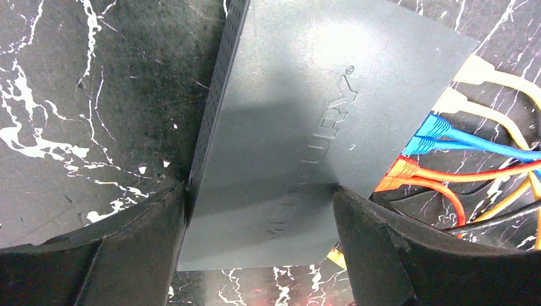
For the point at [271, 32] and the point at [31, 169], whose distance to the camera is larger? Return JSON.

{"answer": "point at [31, 169]"}

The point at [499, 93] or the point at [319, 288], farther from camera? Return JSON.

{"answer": "point at [319, 288]"}

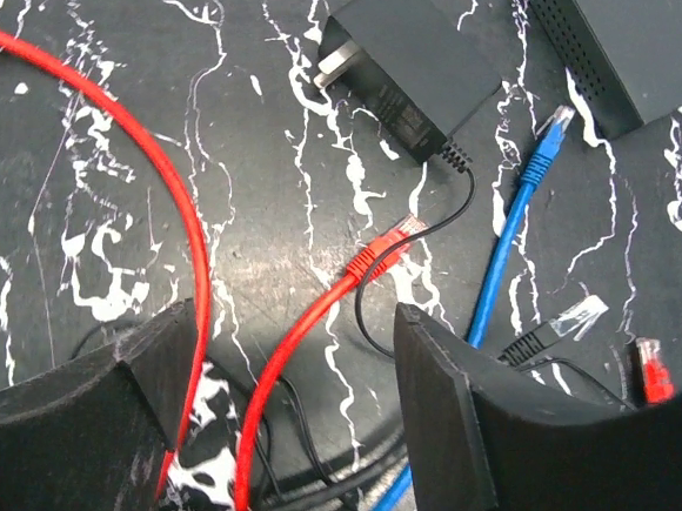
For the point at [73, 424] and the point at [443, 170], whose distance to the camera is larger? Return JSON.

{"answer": "point at [443, 170]"}

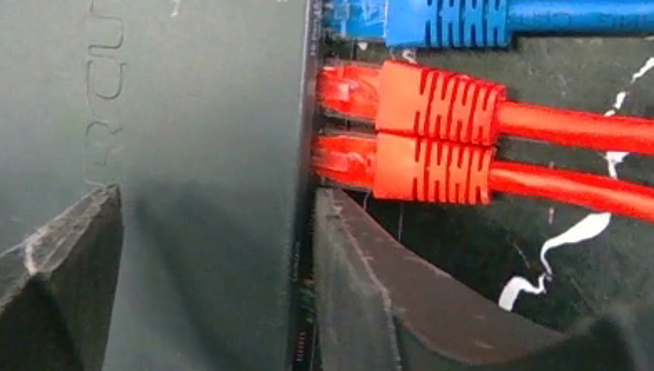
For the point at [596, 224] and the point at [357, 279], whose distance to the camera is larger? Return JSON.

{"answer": "point at [596, 224]"}

